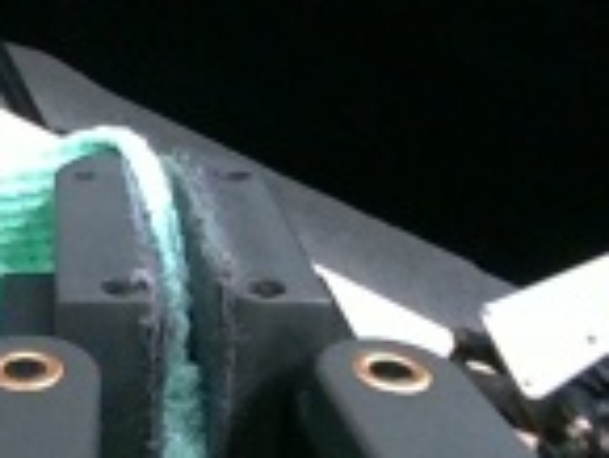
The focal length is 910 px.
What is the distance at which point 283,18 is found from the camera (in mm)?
1632

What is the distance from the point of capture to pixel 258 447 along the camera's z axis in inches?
3.29

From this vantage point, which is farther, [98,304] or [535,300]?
[535,300]

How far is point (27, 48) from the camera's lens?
183.5cm

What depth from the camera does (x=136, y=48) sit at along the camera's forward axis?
174.4cm

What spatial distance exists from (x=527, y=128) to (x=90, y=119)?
31.42 inches

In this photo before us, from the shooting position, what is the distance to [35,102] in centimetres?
177.5

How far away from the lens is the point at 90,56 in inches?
70.28

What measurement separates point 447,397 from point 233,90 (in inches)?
66.63

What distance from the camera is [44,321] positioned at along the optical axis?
0.278 feet

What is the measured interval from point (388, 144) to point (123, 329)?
1.646m

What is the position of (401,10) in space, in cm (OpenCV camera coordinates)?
(15.0, -36.2, 157.0)

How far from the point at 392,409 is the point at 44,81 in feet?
6.250

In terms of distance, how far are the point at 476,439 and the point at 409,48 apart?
1.573 meters

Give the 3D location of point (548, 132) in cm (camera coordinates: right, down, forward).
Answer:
(37.8, -16.1, 161.6)

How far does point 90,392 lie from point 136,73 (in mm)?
1768

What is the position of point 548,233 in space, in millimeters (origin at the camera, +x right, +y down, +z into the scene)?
(397, 3, 1714)

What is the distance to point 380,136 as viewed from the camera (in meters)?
1.704

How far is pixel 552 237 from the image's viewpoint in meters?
1.716
